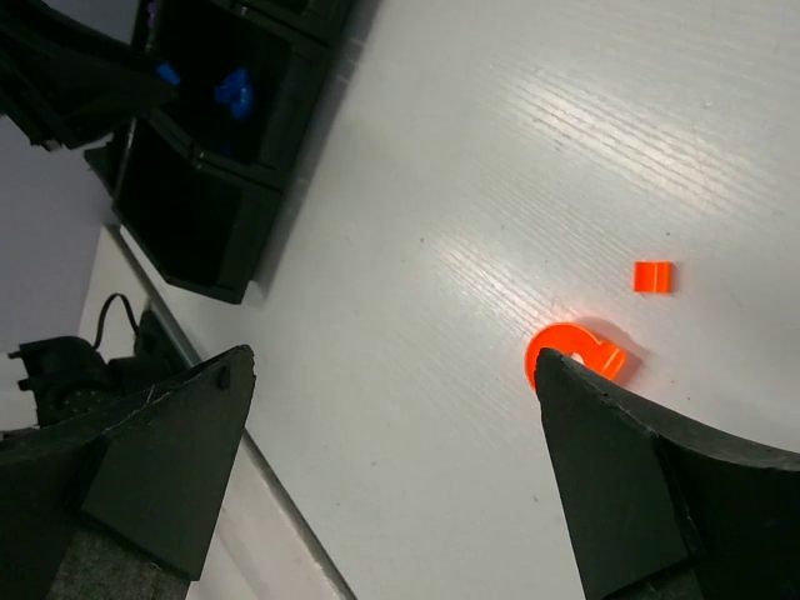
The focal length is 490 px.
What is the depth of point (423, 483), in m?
0.354
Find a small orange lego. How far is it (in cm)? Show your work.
Position in the image: (651, 274)
Endpoints: (653, 261), (653, 293)
Span in pixels = 293 − 261 = 32 px
Real span ≈ 1.6 cm
Depth = focal length × real span ÷ span in pixels = 490 × 1.6 ÷ 32 = 24.5 cm
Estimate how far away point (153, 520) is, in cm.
9.3
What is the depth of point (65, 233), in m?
0.713
